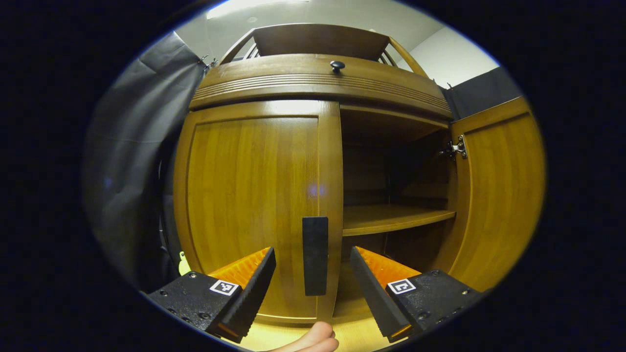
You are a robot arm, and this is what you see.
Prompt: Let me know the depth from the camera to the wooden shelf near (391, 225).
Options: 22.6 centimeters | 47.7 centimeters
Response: 22.6 centimeters

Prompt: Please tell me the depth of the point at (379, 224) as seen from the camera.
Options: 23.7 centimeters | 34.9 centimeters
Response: 23.7 centimeters

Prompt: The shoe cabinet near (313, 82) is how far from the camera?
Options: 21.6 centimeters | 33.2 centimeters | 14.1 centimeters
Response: 21.6 centimeters

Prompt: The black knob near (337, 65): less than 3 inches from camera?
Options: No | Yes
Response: No

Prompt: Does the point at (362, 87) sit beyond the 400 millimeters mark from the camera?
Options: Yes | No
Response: No

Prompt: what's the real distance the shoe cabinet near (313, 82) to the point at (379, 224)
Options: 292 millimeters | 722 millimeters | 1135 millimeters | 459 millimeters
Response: 292 millimeters

